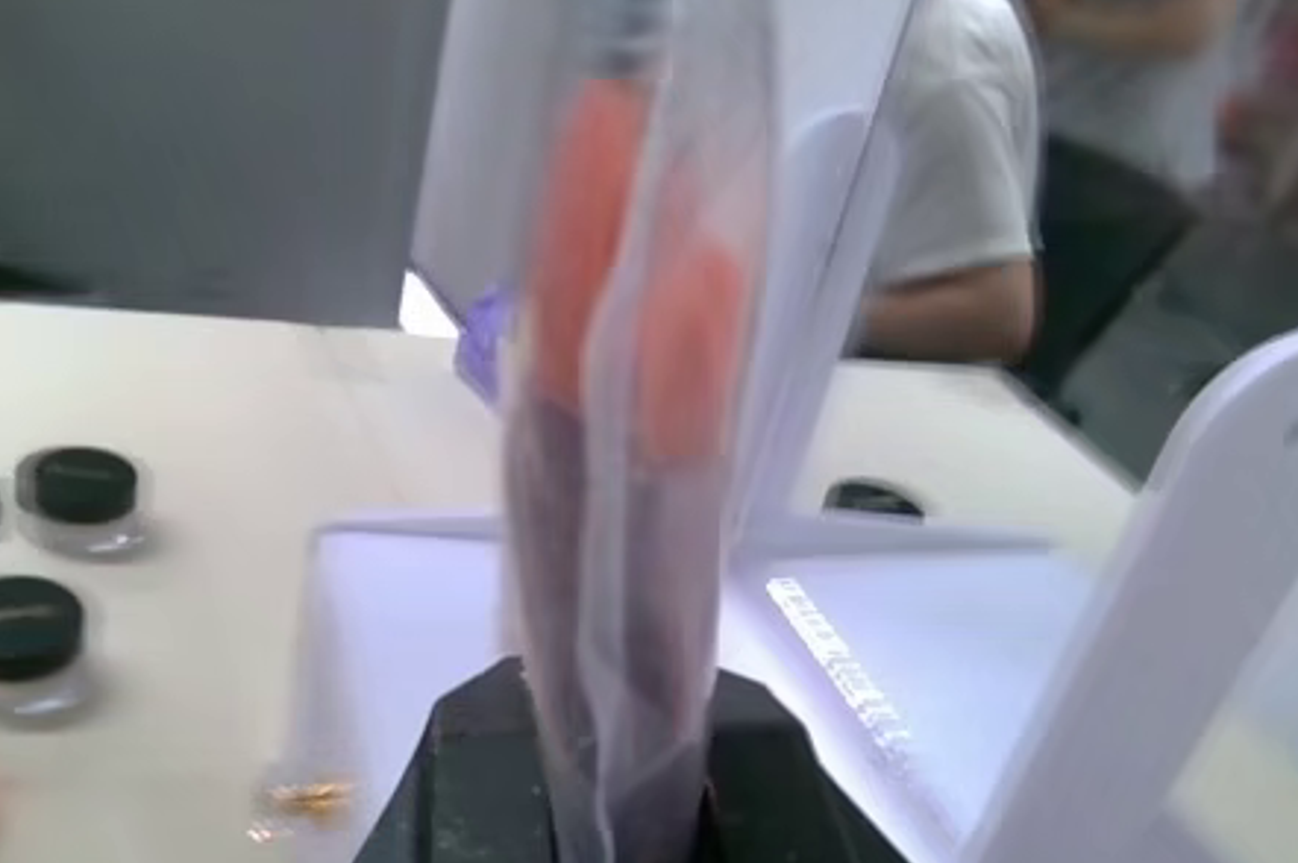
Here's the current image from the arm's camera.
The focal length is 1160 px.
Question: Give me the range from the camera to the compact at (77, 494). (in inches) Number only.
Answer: 19.8

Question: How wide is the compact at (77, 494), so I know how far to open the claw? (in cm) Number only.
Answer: 4.9

